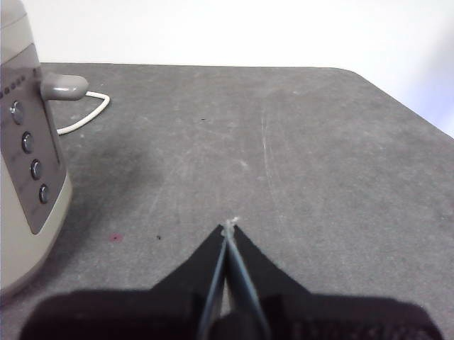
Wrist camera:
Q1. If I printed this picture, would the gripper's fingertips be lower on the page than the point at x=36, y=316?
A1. No.

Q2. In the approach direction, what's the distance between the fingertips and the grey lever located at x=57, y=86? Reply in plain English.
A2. Projected onto the approach axis, the distance from the fingertips to the grey lever located at x=57, y=86 comes to 11.2 cm.

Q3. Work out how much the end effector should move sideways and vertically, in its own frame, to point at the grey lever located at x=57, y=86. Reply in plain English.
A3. The alignment correction needed for the grey lever located at x=57, y=86 in the gripper frame is 12.0 cm left and 4.5 cm up.

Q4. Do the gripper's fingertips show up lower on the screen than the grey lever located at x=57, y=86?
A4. Yes.

